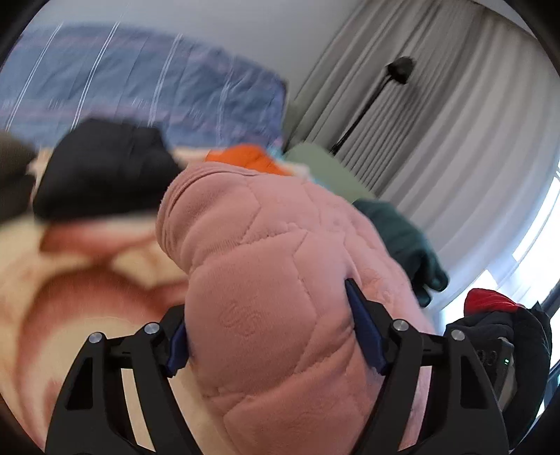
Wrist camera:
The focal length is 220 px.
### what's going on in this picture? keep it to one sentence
a gripper with black fingers is holding up a puffy pink quilted item in front of a bed, with a grey curtain and some other dark fabric items behind it.

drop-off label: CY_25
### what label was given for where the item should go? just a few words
CY_25

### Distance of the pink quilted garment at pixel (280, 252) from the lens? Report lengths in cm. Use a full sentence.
Looking through the camera, the pink quilted garment at pixel (280, 252) is about 9.3 cm away.

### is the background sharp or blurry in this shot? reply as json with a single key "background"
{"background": "blurry"}

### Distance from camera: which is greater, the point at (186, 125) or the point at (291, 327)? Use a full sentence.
Comparing the point at (291, 327) and the point at (186, 125), the more distant object is the point at (186, 125).

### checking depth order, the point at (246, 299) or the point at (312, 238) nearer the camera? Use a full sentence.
Weighing the point at (246, 299) against the point at (312, 238) for camera distance, the nearer is the point at (246, 299).

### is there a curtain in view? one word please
yes

